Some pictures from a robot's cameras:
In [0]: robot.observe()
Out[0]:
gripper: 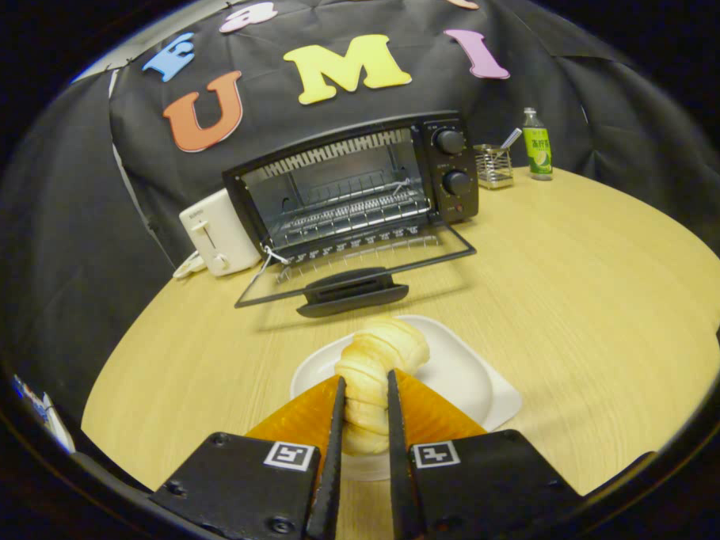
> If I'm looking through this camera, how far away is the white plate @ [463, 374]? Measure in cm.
14.8
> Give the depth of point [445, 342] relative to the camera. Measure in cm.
17.9
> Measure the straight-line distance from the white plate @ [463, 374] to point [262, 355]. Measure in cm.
18.4
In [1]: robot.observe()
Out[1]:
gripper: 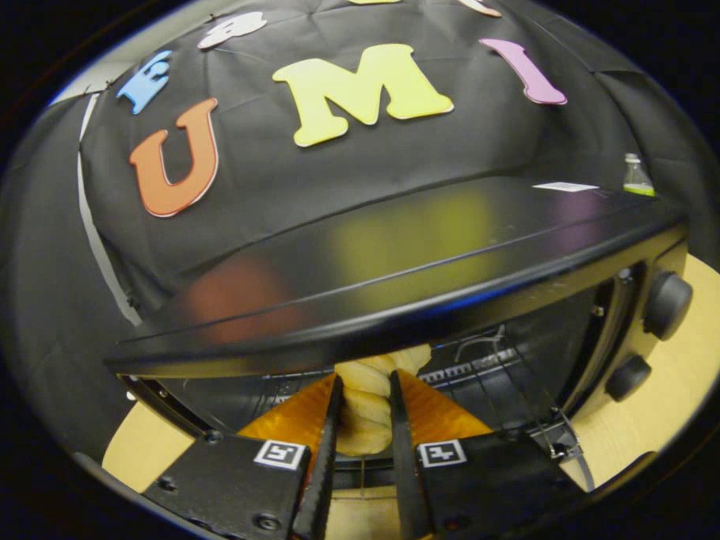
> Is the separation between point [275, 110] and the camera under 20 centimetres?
No
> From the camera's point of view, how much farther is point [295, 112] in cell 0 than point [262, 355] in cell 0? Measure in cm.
37.5
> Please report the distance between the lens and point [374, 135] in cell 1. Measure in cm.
44.1
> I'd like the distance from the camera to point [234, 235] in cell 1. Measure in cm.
50.1
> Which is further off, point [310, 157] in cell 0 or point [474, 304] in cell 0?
point [310, 157] in cell 0
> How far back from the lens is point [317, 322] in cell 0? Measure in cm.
25.1
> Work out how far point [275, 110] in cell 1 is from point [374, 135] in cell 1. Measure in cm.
23.5
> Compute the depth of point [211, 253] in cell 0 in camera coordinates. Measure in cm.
41.6
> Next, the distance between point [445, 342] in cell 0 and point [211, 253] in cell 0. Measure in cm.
42.8
